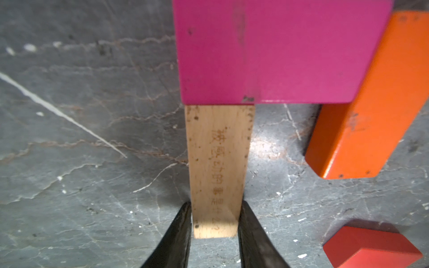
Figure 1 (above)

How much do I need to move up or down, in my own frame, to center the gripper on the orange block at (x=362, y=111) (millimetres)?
68 up
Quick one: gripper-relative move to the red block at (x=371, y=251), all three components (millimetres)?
109 right, 30 down, 6 back
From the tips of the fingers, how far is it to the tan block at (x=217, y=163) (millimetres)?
50
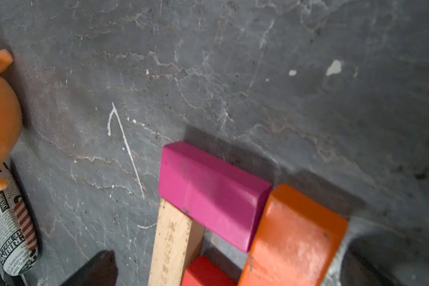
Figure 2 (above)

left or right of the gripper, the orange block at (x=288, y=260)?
right
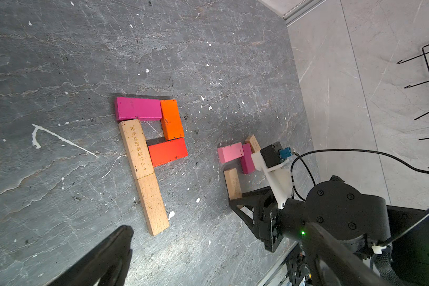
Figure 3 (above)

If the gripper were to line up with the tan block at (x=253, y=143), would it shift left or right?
right
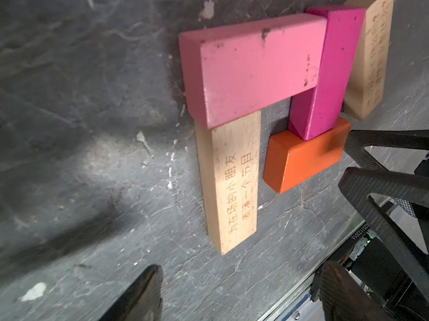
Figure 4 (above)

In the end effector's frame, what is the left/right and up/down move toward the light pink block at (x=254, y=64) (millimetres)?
4 right, 72 up
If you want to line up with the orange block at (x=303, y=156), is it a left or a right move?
right
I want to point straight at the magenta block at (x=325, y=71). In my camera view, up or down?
up
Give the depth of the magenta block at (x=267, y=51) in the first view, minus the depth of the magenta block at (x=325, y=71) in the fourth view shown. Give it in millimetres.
-73
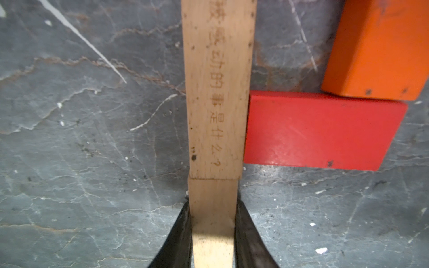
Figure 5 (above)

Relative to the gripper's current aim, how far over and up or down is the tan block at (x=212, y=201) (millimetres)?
1 left, 23 up
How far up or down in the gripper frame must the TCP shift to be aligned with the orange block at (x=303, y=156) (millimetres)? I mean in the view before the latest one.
20 up
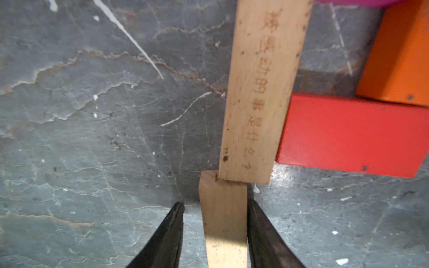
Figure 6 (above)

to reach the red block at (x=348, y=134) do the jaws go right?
yep
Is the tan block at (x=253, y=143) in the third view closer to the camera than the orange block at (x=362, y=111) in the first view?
nope
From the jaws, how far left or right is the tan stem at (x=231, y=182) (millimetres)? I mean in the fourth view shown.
5 left
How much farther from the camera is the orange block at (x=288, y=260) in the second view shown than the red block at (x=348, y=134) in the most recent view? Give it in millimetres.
33
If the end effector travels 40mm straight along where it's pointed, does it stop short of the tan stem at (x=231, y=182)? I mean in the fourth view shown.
nope
